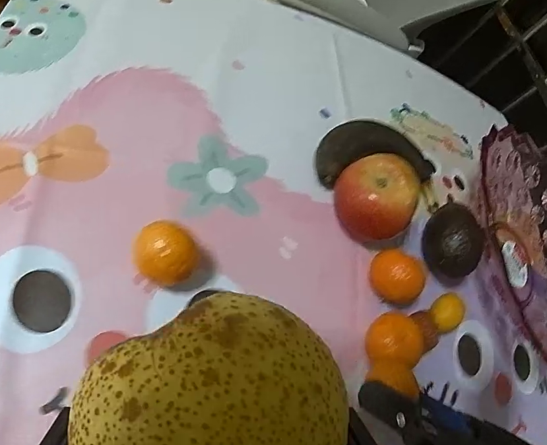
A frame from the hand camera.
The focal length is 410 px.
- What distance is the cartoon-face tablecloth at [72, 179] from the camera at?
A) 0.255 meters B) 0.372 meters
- A)
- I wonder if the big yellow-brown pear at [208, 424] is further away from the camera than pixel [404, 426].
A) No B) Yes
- A)
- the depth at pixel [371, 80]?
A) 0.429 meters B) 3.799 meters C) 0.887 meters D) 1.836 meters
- A)
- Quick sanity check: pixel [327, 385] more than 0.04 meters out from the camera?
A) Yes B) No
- A)
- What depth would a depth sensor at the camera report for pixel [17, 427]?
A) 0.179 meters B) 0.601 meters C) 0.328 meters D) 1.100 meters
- A)
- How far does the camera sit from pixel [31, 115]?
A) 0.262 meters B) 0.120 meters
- A)
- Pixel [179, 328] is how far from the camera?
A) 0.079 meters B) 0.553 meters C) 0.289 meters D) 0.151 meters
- A)
